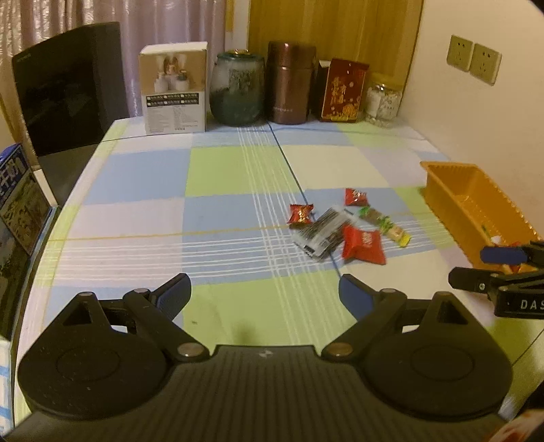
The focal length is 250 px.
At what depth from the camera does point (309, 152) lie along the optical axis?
1.563ft

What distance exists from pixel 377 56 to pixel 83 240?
2.602 ft

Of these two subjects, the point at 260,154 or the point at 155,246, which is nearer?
the point at 155,246

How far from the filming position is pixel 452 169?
38.0 centimetres

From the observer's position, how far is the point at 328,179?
41.7cm

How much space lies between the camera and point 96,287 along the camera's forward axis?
0.765 ft

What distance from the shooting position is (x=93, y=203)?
328 mm

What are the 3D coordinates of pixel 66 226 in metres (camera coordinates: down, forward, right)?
(0.016, 0.288, -0.290)

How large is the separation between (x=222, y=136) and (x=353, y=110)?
337mm

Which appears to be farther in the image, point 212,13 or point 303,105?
point 212,13

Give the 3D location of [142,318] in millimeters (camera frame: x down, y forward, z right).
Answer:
(34, 73, -41)

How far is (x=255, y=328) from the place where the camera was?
0.227m

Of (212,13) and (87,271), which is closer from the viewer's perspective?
(87,271)

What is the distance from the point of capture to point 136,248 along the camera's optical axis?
280mm

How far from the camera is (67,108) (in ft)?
1.744

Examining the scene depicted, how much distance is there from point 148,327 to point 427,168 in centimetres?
43.2

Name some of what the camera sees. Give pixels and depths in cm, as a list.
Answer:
- dark chair (68, 85): 48.6 cm
- green-yellow bar (386, 223): 33.2 cm
- large red packet (363, 240): 28.3 cm
- silver-black packet (321, 233): 29.8 cm
- orange tray (452, 177): 38.9 cm

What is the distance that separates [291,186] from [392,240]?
6.87 inches
